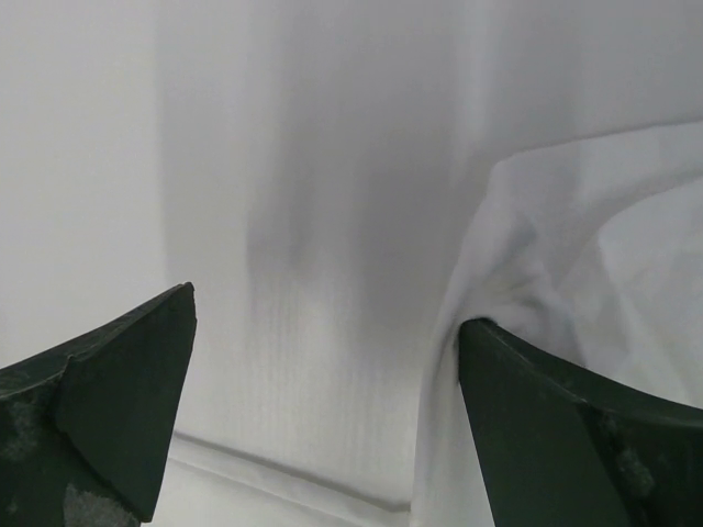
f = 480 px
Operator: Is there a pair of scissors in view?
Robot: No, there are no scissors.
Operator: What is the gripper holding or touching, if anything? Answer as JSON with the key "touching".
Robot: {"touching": "white fabric"}
Operator: Let me know the depth of the spot near x=629, y=253.
Robot: About 0.146 m from the camera.
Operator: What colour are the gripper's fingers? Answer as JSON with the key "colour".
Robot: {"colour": "black"}
